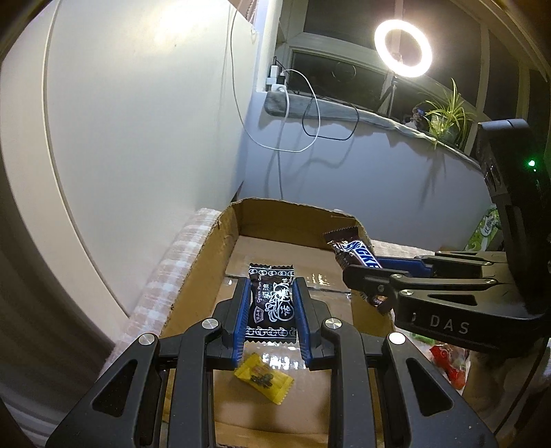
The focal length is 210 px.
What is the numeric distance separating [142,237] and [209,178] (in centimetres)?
23.0

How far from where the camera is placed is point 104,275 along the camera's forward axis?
0.152 metres

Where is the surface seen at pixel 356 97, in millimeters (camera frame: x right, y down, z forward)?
(565, -872, 1131)

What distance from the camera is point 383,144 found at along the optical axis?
60.2cm

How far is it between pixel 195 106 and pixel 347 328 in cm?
33.2

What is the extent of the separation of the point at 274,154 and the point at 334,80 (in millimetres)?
916

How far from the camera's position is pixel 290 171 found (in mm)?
716

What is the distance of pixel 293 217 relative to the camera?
0.283 meters

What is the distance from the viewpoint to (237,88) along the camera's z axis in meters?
0.429

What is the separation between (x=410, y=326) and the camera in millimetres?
70

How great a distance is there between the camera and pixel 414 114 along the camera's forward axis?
101.9 centimetres

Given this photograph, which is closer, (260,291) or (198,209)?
(260,291)

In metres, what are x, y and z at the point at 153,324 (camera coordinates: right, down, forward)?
(-0.122, 0.100, 0.180)

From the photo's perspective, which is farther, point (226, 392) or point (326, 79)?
point (326, 79)

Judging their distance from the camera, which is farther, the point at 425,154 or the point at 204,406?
the point at 425,154

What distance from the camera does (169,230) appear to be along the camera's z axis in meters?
0.285

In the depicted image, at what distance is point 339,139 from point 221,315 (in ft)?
2.217

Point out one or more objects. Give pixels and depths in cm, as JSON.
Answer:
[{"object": "yellow candy", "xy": [263, 379], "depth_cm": 14.2}, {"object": "black plum candy", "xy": [272, 303], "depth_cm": 10.9}, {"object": "cardboard box", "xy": [203, 262], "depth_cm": 19.2}]
